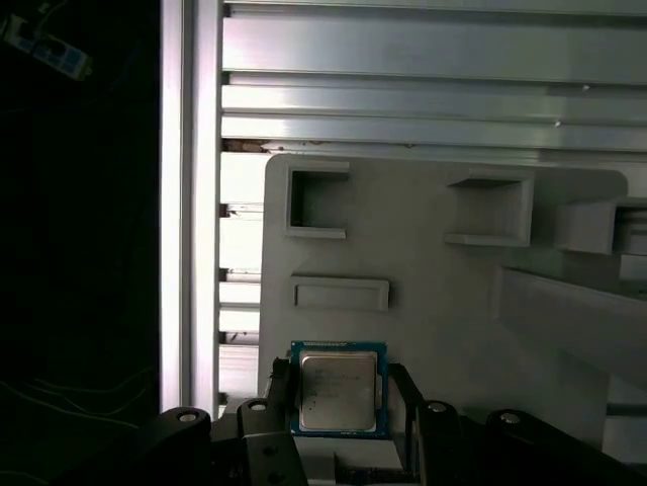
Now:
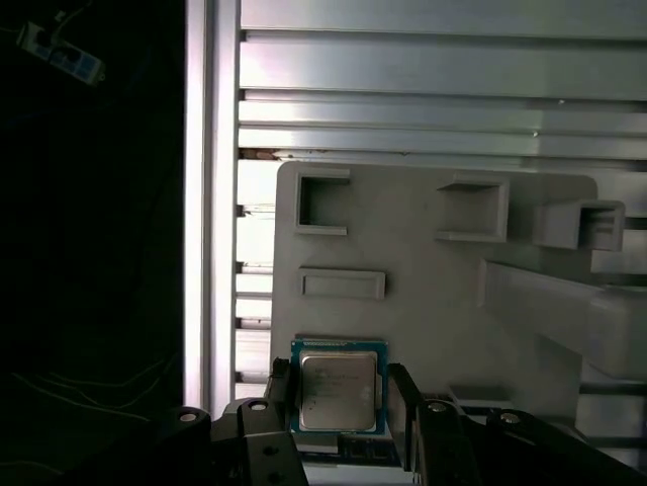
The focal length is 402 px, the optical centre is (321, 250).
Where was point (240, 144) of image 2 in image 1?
[223, 134]
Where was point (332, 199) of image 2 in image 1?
[328, 198]
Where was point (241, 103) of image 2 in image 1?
[224, 88]
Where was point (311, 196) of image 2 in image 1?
[305, 194]
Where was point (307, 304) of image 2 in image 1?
[300, 316]
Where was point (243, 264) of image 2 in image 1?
[227, 271]
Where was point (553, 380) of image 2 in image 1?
[577, 400]
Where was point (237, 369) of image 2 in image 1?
[220, 389]
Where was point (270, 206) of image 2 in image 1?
[258, 205]
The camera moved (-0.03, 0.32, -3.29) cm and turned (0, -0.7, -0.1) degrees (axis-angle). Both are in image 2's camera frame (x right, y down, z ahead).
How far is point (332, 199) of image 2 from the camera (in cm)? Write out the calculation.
Match in image 1: (328, 198)
Lens distortion: small
Corrected for the turn = (328, 198) rotated by (0, 0.7, 0.1) degrees = (333, 198)
Parallax in x = 333 − 332 = 1 px, too small to triangulate
Depth by eye ≈ 27.2 cm
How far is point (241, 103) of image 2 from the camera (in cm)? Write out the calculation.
Match in image 1: (224, 88)
Lens distortion: small
Corrected for the turn = (224, 88) rotated by (0, 0.7, 0.1) degrees = (229, 88)
Parallax in y = 88 − 103 = -15 px
Pixels from centre = 88 − 250 = -162 px
Depth = (focal length × move down − pixels from centre × move ahead) / parallax = (402 × 0.32 − (-162) × (-3.29)) / (-15) = (128.64 − 532.98) / (-15) = -404.34 / (-15) = 27.0 cm
